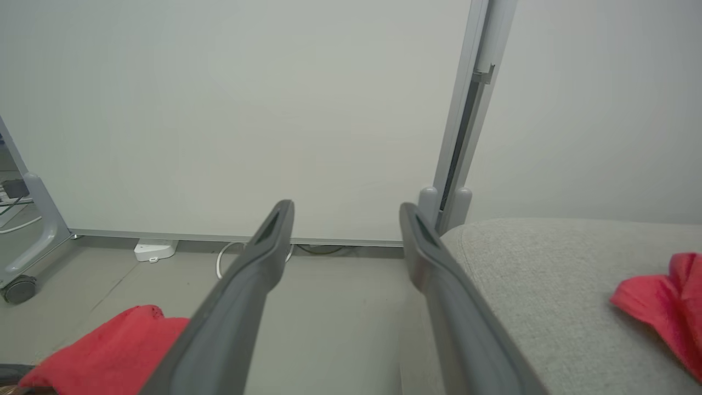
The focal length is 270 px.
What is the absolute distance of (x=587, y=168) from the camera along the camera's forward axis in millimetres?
593

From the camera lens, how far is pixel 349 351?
0.529 metres

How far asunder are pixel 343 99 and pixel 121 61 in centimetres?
42.5

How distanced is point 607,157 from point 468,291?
758 millimetres

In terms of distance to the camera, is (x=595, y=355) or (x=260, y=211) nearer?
(x=595, y=355)

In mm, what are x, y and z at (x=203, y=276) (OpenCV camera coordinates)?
(-370, 205, 677)

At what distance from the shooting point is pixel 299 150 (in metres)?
0.577

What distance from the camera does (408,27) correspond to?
1.513ft

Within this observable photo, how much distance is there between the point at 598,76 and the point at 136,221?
1.087 meters

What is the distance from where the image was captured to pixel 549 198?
2.084 feet

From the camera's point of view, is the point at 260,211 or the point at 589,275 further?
the point at 260,211

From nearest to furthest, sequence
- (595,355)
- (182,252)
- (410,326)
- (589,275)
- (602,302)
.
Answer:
(595,355) < (602,302) < (589,275) < (410,326) < (182,252)

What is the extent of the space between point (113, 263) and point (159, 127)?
0.427m

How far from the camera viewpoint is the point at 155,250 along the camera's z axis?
71.1 centimetres

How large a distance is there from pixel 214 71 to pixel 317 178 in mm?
289

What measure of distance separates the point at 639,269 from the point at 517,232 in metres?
0.107

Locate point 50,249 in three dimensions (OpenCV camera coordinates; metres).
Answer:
(-0.765, 0.138, 0.648)

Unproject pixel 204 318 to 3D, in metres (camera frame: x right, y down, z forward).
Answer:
(-0.032, 0.027, 0.059)

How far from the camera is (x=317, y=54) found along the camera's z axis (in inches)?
19.01

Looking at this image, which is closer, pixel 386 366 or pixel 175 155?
pixel 386 366

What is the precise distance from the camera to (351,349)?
21.06 inches

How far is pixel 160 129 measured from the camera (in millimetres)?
555

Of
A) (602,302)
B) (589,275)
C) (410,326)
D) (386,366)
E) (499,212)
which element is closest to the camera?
(602,302)
